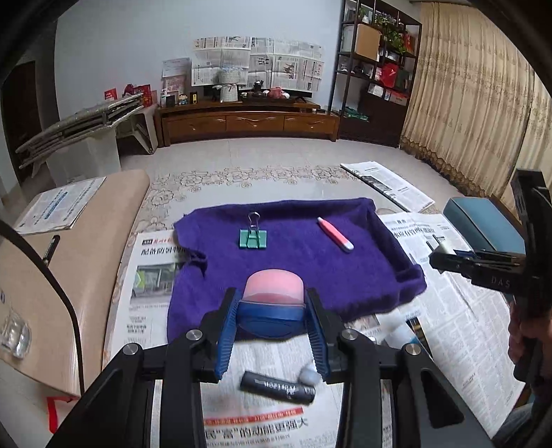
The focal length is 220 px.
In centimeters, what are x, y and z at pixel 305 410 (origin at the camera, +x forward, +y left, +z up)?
(16.2, -3.2, -19.4)

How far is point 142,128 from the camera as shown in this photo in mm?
1564

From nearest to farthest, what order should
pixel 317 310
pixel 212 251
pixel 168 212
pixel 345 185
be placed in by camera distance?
pixel 317 310 < pixel 212 251 < pixel 168 212 < pixel 345 185

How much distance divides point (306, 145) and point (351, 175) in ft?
4.953

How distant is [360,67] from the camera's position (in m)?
1.860

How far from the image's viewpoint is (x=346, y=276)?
0.303 meters

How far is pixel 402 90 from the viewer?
76.81 inches

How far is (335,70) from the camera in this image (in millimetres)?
1987

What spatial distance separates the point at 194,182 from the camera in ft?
1.597

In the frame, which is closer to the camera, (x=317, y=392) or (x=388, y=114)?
(x=317, y=392)

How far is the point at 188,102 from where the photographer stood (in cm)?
167.3

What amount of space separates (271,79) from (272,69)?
0.351 feet

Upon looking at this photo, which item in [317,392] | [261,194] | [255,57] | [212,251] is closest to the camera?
[317,392]

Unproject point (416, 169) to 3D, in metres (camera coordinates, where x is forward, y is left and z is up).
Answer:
(2.004, -1.569, 0.641)

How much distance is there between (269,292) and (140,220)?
1.233 feet

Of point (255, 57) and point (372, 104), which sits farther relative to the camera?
point (372, 104)

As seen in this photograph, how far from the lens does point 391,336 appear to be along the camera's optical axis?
0.694ft

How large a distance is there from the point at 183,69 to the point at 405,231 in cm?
238.7

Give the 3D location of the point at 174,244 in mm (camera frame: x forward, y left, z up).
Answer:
(330, 167, -31)

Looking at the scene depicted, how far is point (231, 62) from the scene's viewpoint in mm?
1567

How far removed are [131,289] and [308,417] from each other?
28.5cm

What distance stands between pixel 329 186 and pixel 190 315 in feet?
1.407

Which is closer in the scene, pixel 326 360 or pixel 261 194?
pixel 326 360
